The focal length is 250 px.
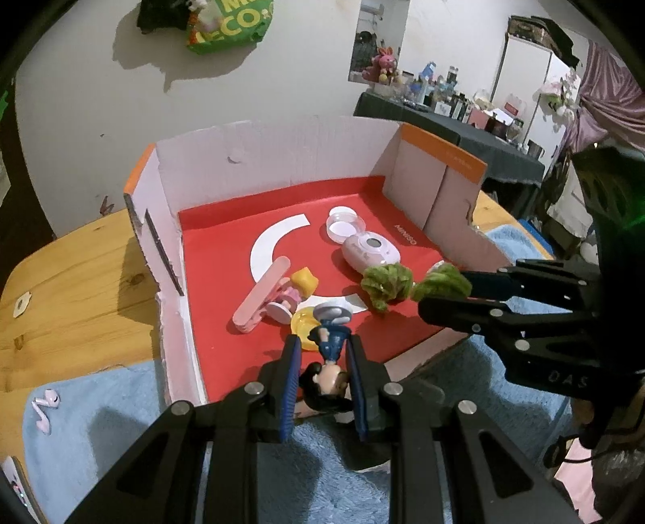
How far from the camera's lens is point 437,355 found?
126mm

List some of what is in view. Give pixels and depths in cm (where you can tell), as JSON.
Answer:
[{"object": "small figurine", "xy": [329, 375], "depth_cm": 10.2}, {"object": "wooden table", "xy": [73, 282]}]

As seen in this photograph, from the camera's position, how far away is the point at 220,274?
207 millimetres

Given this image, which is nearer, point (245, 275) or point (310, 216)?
point (245, 275)

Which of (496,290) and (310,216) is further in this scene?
(310,216)

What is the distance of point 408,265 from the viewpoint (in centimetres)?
23.4

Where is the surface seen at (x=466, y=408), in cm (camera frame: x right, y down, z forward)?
(4.7, 4.2, 6.3)

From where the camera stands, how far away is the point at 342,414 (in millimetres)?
131

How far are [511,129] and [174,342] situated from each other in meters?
1.81

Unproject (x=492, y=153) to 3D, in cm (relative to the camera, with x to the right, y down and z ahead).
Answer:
(73.1, -54.6, 77.7)

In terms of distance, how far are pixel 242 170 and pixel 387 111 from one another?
1.06m

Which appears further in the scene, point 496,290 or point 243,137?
point 243,137

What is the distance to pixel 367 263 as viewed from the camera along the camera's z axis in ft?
0.67

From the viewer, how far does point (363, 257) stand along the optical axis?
20.7 cm

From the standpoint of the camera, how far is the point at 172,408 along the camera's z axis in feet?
0.20

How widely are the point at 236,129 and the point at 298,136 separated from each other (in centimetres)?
6.5

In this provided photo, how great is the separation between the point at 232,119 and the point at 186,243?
103.2cm

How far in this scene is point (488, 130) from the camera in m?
1.12
